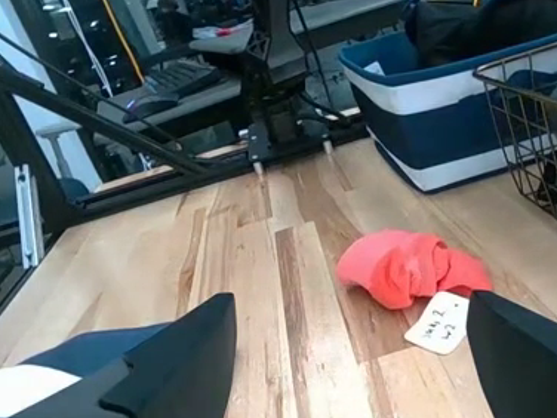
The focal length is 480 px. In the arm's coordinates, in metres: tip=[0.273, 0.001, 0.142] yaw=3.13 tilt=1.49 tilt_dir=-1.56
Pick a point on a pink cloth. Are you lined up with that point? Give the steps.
Pink cloth: pixel (408, 269)
Where the gripper would land if lowered straight down: below the image
Offset right in the image ~ 0.023 m
Offset up in the image ~ 0.203 m
Image right, in the arm's axes = (cos(yaw), sin(yaw)) = (cos(3.13), sin(3.13)) = (-1.000, 0.012)
Image up, in the arm's axes = (-sin(yaw), cos(yaw)) = (-0.012, -1.000)
Move = offset right * image right + offset up * image up = 0.023 * (-1.000, 0.012) + 0.203 * (-0.012, -1.000) = (-0.025, -0.203) m
Target = tip + move = (0.273, 0.001) + (-0.025, -0.203) = (0.248, -0.202) m
Length of the move = sqrt((-0.025)**2 + (-0.203)**2) = 0.205 m
Lined up (within 0.02 m)? 0.205 >= 0.02, so no
